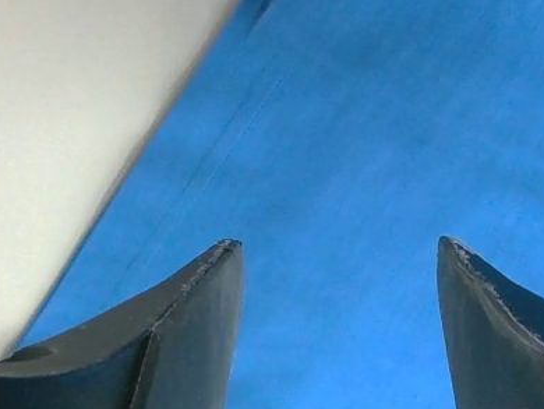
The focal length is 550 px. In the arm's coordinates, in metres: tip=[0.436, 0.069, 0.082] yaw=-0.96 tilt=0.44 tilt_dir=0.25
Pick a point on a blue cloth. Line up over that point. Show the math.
Blue cloth: pixel (500, 46)
Where the gripper would land: (312, 154)
Gap right in the picture ~ 0.067 m
Gap up in the picture ~ 0.038 m
Picture right, in the arm's axes = (cos(yaw), sin(yaw)) = (cos(-0.96), sin(-0.96)) = (0.574, -0.819)
Picture up, in the arm's axes = (-sin(yaw), cos(yaw)) = (0.819, 0.574)
Move = gap right * picture right + gap up * picture up = 0.067 * (0.574, -0.819) + 0.038 * (0.819, 0.574) = (0.070, -0.033) m
Goal = tip + move = (0.436, 0.069) + (0.070, -0.033) = (0.506, 0.036) m
Length of the move = sqrt(0.070**2 + (-0.033)**2) = 0.077 m
Lined up before moving (within 0.02 m)? 0.077 >= 0.02, so no
